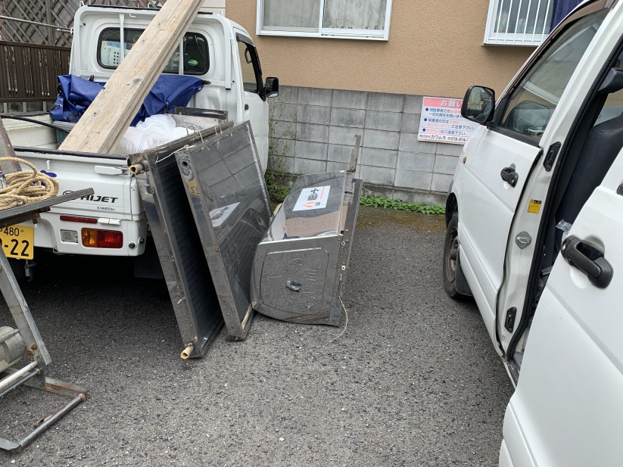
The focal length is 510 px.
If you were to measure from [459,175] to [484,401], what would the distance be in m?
1.81

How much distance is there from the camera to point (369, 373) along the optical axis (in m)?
2.96

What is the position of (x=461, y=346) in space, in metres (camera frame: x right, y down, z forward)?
(0.98, 0.74, 3.37)

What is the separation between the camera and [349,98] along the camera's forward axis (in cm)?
666

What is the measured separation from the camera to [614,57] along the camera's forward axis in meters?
2.06

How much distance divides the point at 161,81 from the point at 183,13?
23.7 inches

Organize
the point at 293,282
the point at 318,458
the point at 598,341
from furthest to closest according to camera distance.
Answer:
the point at 293,282 → the point at 318,458 → the point at 598,341

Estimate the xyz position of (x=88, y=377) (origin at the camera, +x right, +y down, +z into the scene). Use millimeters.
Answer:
(-1198, 774, 2730)

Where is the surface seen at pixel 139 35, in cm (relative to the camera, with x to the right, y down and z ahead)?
(-160, -184, 478)

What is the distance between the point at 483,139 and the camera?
11.4ft

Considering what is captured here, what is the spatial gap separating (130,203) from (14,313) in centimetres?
78

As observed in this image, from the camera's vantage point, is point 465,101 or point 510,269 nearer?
point 510,269

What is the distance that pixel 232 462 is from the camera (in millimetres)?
2214

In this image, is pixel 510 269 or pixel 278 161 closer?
pixel 510 269

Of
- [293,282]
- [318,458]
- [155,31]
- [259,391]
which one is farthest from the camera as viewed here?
[155,31]

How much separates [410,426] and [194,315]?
4.29 ft

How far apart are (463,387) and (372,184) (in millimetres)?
4271

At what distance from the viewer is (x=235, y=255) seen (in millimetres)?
3265

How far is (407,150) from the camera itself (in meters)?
6.66

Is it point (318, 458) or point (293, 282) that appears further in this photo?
point (293, 282)

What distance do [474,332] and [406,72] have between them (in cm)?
405

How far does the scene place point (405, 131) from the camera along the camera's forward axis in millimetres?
6608

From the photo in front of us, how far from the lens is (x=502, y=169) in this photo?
2768 millimetres
